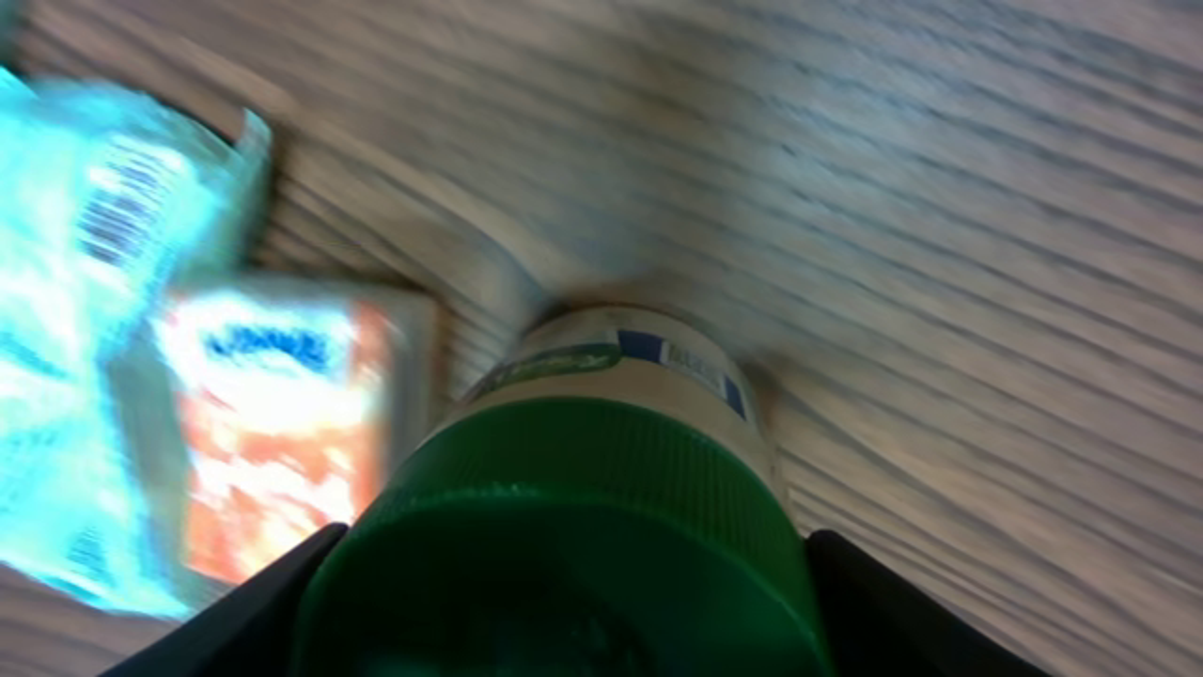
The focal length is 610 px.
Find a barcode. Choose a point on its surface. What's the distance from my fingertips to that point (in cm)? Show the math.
Where the fingertips would meet: pixel (594, 559), depth ≈ 9.5 cm
Barcode: pixel (136, 175), depth ≈ 12.2 cm
Forward = object depth - fingertip depth = 12.2 - 9.5 = 2.7 cm
Right of the fingertips ≈ -9.3 cm
Down from the fingertips ≈ -6.7 cm
Total distance = √(forward² + right² + down²) = √(2.7² + (-9.3)² + (-6.7)²) = 11.8 cm
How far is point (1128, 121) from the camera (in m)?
0.118
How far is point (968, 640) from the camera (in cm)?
6.1
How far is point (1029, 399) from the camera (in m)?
0.134
